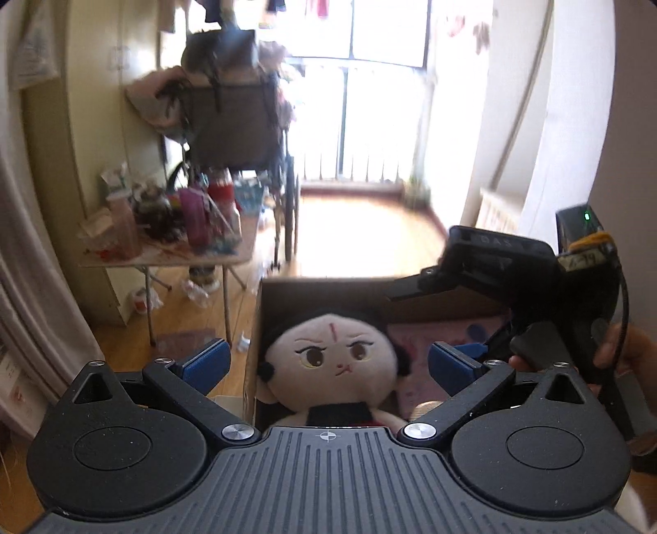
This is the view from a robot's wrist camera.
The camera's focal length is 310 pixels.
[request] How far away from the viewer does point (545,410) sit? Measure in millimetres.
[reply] Approximately 61 mm.
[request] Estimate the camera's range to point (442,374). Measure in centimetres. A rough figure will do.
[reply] Approximately 12 cm.
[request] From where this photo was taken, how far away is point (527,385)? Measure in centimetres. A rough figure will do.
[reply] I'd say 8 cm.
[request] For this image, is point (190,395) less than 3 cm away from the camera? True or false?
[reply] False
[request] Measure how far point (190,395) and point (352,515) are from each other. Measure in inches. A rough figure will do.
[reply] Looks like 2 in.
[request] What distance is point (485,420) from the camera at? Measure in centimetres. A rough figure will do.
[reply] I'd estimate 6 cm.
